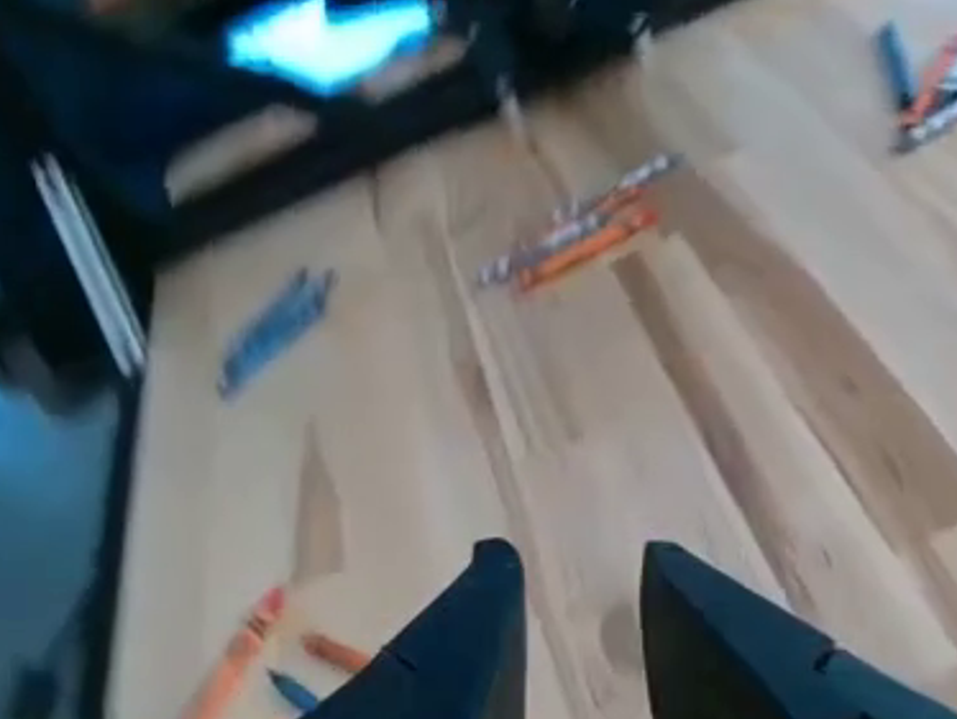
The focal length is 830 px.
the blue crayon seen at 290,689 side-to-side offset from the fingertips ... left by 11.3 centimetres
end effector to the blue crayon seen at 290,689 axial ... 21.1 centimetres
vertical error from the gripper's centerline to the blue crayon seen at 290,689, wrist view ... down by 18.2 centimetres
